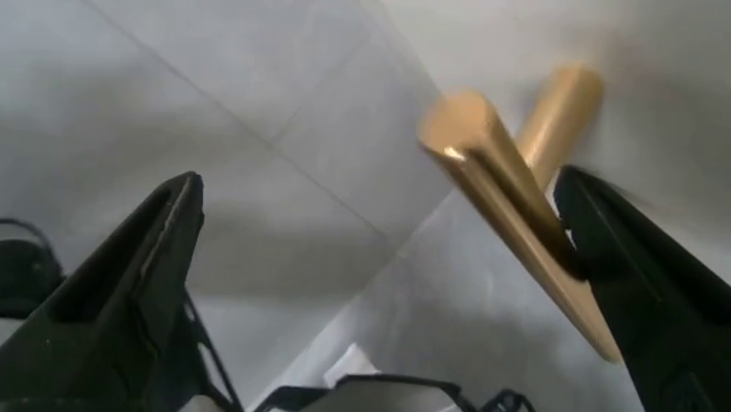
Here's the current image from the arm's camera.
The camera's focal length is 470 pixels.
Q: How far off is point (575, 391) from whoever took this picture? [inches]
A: Its depth is about 26.2 in.
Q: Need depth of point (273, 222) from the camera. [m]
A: 0.686 m or so.
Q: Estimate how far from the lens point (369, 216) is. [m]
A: Around 0.783 m.
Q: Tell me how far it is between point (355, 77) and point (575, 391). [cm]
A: Approximately 52.6 cm.
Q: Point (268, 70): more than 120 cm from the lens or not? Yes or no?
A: No.
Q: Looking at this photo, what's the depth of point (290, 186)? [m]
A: The camera is 0.650 m from point (290, 186).
